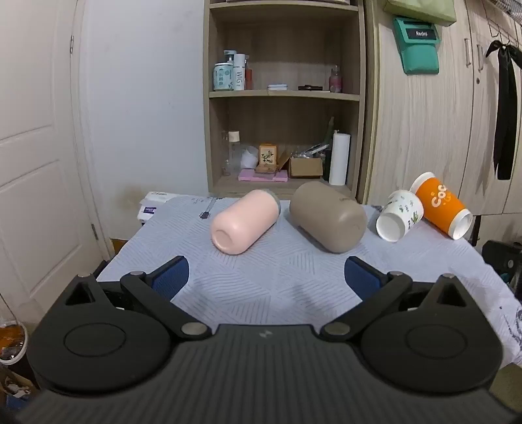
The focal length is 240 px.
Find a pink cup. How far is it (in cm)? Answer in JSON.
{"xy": [236, 227], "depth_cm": 30.3}
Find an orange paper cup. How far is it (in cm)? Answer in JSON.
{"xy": [444, 211], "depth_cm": 35.2}
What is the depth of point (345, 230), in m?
0.30
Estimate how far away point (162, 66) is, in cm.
95.3
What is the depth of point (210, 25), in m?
0.61
